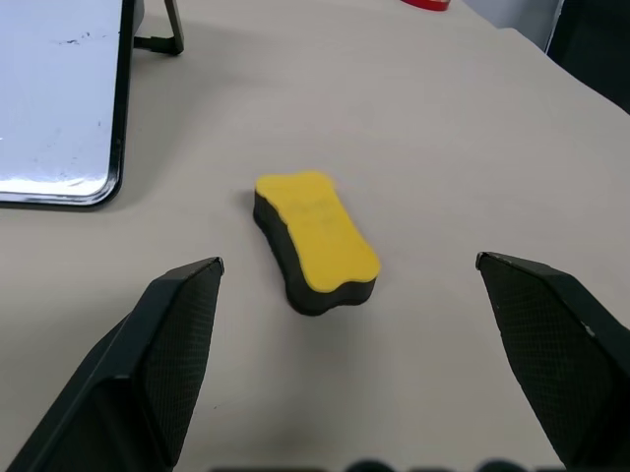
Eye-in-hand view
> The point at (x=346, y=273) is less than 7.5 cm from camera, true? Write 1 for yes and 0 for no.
0
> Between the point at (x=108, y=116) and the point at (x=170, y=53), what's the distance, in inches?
4.6 in
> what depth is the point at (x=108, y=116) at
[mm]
167 mm
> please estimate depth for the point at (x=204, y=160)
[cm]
19.9 cm
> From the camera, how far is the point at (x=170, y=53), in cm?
26.1 cm
